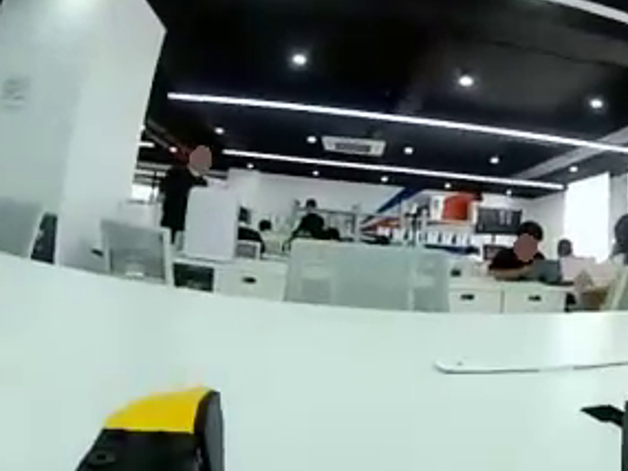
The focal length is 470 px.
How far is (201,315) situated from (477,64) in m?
4.05

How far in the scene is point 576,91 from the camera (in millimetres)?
4201

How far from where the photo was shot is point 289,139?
18.503 ft

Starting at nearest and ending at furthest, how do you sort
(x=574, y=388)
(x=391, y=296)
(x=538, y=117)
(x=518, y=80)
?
(x=574, y=388) → (x=391, y=296) → (x=518, y=80) → (x=538, y=117)

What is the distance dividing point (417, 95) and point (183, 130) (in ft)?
10.26

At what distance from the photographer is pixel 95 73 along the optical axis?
2.67 meters

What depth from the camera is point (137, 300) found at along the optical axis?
0.88 meters

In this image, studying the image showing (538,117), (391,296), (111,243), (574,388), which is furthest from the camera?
(538,117)

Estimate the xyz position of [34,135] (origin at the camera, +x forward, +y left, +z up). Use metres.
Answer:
(2.526, 1.821, 0.546)

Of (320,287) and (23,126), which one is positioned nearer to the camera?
(320,287)

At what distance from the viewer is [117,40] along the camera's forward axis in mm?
2843

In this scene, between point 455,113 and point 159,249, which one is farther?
point 455,113

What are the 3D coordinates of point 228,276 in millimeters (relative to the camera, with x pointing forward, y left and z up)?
(2484, 468, -224)

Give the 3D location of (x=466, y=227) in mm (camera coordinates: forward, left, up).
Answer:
(5429, -1837, 77)

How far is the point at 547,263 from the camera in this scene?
311.4 centimetres

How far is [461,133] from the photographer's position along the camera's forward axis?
531.0 cm

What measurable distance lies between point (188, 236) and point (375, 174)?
359.4 centimetres

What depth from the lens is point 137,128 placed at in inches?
136.49

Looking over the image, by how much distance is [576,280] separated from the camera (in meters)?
2.44

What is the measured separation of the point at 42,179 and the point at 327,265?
2.16 m

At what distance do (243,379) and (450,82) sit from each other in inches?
182.78

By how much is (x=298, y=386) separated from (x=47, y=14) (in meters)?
3.21
